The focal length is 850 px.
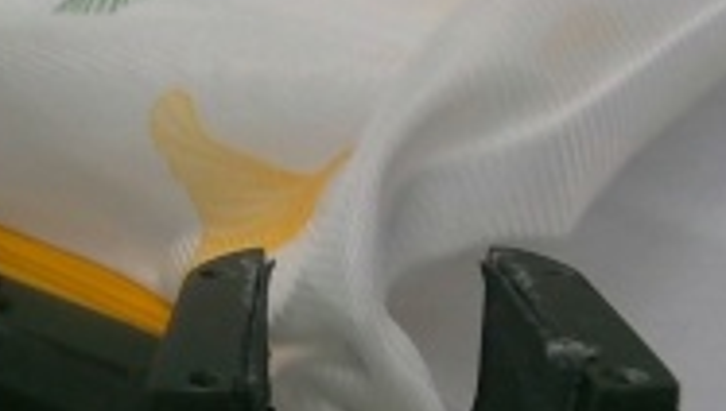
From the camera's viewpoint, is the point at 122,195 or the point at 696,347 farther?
the point at 122,195

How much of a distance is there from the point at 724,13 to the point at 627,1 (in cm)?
1.8

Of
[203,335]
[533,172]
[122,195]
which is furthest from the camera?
[122,195]

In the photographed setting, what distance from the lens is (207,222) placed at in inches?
6.56

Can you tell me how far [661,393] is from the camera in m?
0.071

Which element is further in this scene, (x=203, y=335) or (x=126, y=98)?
(x=126, y=98)

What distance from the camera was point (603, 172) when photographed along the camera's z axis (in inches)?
5.67

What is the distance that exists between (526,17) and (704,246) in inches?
2.05

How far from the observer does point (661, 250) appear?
0.149 metres

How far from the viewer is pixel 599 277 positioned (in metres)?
0.148

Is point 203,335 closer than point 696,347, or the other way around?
point 203,335

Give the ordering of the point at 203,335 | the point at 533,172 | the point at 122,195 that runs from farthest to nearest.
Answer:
the point at 122,195
the point at 533,172
the point at 203,335

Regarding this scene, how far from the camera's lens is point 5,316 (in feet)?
0.360

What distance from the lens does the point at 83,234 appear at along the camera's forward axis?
175 mm

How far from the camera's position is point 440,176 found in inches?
5.15

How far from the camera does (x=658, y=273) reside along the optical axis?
5.81 inches

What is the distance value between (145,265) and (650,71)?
102 mm

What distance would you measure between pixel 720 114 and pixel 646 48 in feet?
0.084

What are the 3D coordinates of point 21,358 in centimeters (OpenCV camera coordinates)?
(-4.6, 2.1, 11.1)

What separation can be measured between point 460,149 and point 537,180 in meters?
0.015

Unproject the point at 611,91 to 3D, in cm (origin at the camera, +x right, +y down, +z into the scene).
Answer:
(4.0, -1.8, 14.0)

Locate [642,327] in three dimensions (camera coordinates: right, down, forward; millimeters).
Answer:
(48, 21, 144)

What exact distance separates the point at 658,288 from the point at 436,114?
52 millimetres
